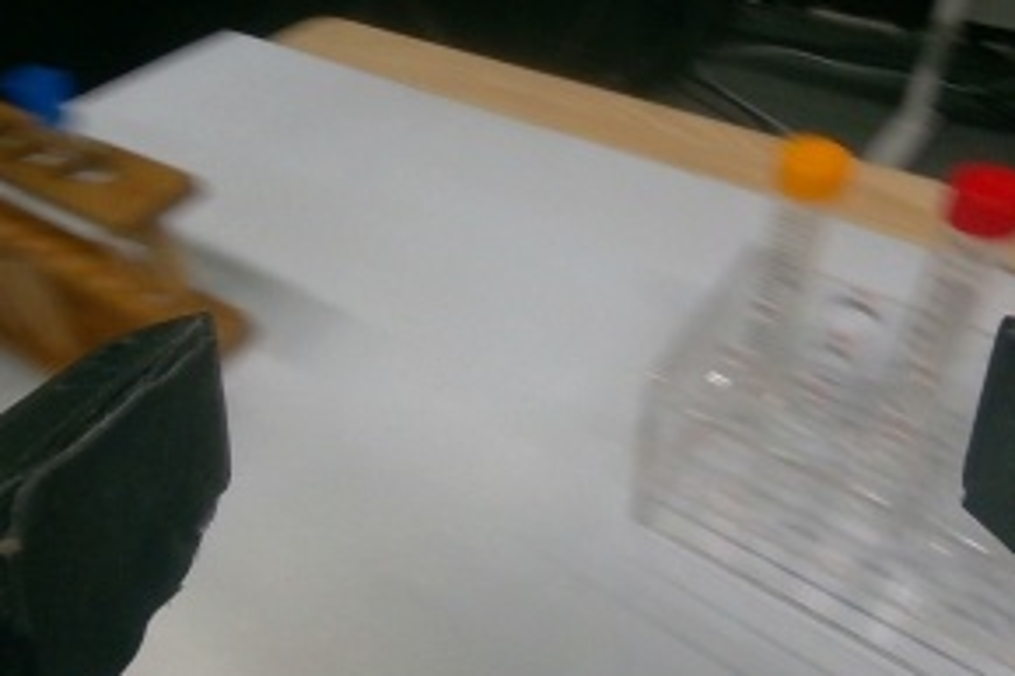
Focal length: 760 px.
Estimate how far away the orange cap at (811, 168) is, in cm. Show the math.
True size ≈ 2.0 cm
Edges: (778, 168), (852, 168)
Size in pixels = 852 − 778 = 74 px
Distance = focal length × true size ÷ size in pixels = 760 × 2.0 ÷ 74 = 20.5 cm
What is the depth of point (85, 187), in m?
0.286
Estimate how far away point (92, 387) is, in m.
0.070
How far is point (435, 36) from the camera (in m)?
1.631
